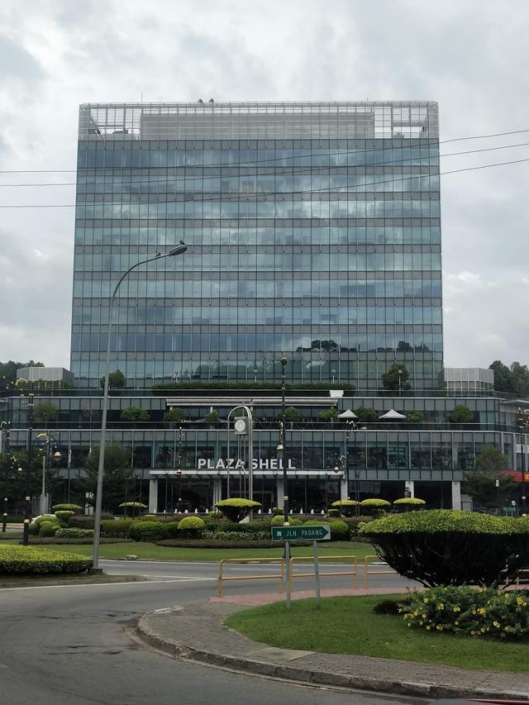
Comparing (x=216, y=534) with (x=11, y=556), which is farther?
(x=216, y=534)

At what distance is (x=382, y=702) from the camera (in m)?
10.7

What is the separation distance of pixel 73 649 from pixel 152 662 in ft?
6.76

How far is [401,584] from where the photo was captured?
89.5ft

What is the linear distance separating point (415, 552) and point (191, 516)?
1341 inches

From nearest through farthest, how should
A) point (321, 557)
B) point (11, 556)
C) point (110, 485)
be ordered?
point (11, 556) < point (321, 557) < point (110, 485)

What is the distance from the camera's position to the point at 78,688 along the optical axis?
36.8ft

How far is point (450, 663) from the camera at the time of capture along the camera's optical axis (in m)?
12.4

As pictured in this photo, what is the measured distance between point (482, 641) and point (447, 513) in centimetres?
335

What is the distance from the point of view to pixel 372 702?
10703 mm

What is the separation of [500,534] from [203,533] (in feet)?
109

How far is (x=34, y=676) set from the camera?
1206cm

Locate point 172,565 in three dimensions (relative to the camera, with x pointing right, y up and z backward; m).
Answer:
(-4.30, -9.95, -36.97)

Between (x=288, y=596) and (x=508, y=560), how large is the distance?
4.90m

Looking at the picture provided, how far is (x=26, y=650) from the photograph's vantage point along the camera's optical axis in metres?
14.4

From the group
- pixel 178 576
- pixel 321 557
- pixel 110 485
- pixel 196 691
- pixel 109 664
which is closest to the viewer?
pixel 196 691

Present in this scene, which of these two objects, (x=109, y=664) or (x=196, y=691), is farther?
(x=109, y=664)

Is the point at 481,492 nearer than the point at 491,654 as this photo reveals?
No

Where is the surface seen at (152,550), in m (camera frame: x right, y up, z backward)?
(-6.14, -10.82, -43.41)

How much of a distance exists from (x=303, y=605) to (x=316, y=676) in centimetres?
680

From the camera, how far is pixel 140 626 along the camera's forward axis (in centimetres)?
1708

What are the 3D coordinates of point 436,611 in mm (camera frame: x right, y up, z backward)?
(3227, -4868, -14906)

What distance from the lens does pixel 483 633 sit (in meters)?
14.3
